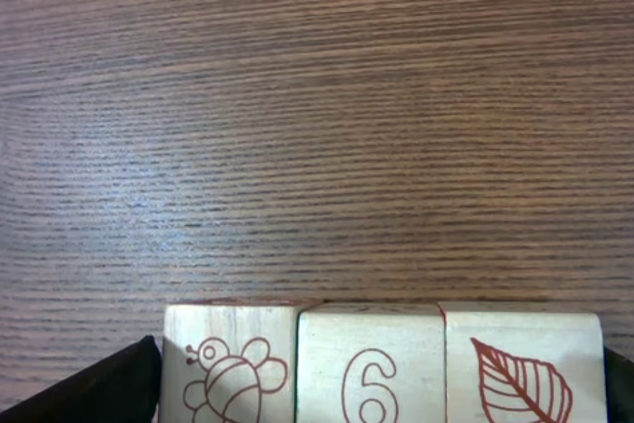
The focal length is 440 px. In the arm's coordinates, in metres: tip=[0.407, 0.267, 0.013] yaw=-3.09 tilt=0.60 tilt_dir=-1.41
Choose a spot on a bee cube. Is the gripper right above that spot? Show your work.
Bee cube: pixel (230, 343)
Going straight down, the gripper lands at: (369, 366)
Offset right in the image: about -0.026 m
Offset up in the image: about 0.006 m
Image right, in the arm's axes = (cos(yaw), sin(yaw)) = (cos(-3.09), sin(-3.09)) = (-0.999, -0.052)
Image up, in the arm's axes = (-sin(yaw), cos(yaw)) = (0.052, -0.999)
Move = offset right * image right + offset up * image up = -0.026 * (-0.999, -0.052) + 0.006 * (0.052, -0.999) = (0.026, -0.005) m
New position = tip + move = (0.407, 0.267) + (0.026, -0.005) = (0.433, 0.262) m
Distance to move = sqrt(0.026^2 + (-0.005)^2) = 0.026 m
Lined up (within 0.02 m)? 0.026 >= 0.02, so no
